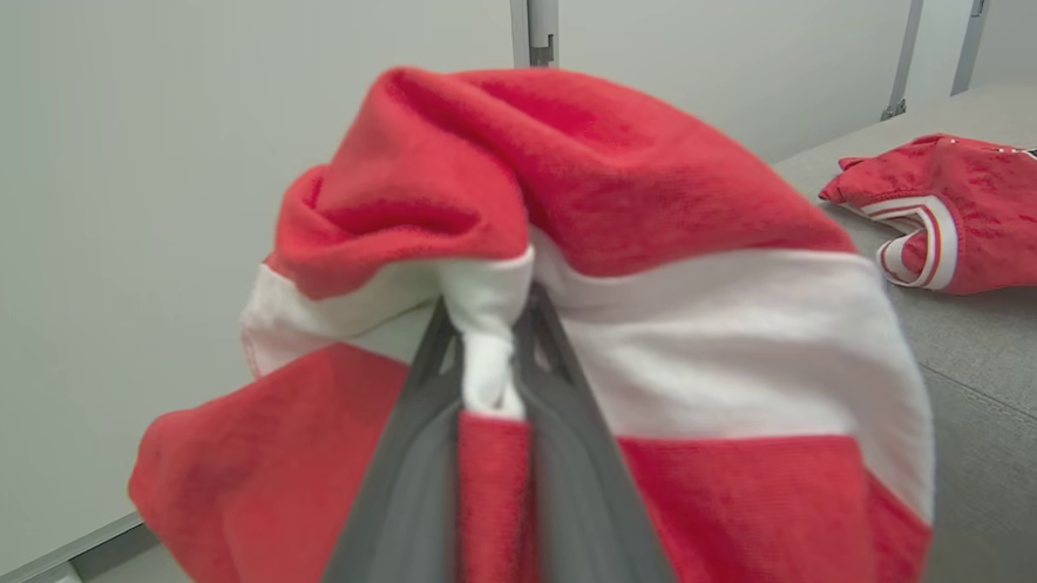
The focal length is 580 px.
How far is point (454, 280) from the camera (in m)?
0.085
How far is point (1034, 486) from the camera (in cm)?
32.8
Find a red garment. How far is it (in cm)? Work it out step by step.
Position in the image: (1017, 217)
Endpoints: (987, 289), (1007, 146)
Apparent size = sqrt((1007 - 987)**2 + (289 - 146)**2) = 144 px
True size ~ 9.8 cm
Distance from the camera = focal length * true size / apparent size = 580 * 9.8 / 144 = 39.5 cm
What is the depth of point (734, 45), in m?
0.985
